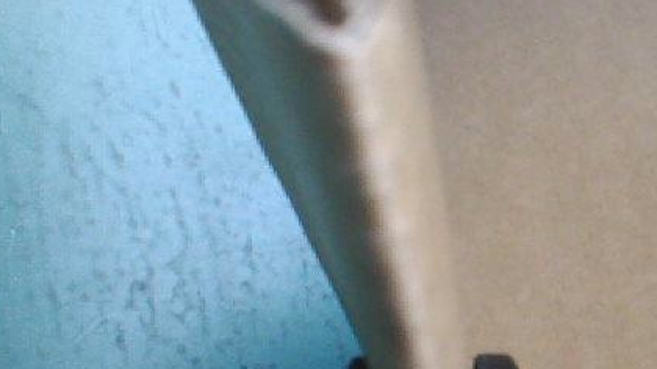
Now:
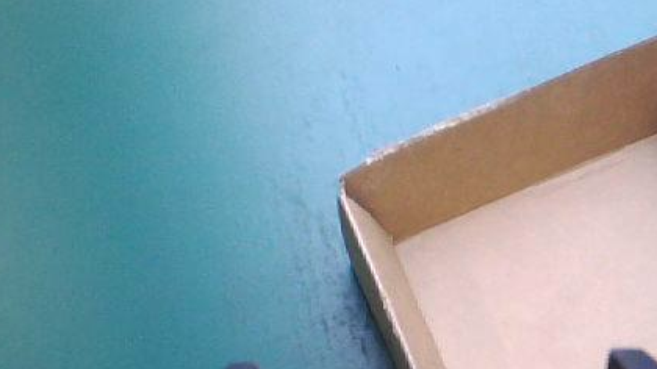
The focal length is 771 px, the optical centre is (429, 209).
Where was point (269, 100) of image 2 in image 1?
out of view
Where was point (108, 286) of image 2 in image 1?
out of view
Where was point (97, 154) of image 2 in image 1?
out of view
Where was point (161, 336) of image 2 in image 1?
out of view
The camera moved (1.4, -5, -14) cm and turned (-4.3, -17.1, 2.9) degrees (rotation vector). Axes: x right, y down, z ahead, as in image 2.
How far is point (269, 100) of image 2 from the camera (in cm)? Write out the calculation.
Match in image 1: out of view, so can't triangulate
Depth: about 49.1 cm
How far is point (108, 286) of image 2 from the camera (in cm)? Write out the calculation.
Match in image 1: out of view, so can't triangulate
Depth: about 44.5 cm
